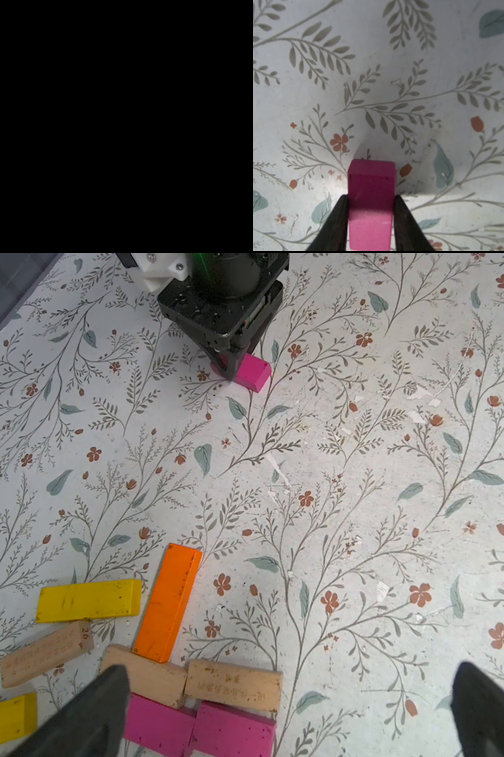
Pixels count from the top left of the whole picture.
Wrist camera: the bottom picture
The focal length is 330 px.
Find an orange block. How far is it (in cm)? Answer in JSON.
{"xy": [169, 603], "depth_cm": 27.9}
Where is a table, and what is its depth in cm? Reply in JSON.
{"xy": [427, 506], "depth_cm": 28.9}
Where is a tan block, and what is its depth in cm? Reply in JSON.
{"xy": [149, 675], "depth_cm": 26.3}
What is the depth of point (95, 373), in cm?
38.9
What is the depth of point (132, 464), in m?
0.342
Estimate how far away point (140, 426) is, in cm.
35.6
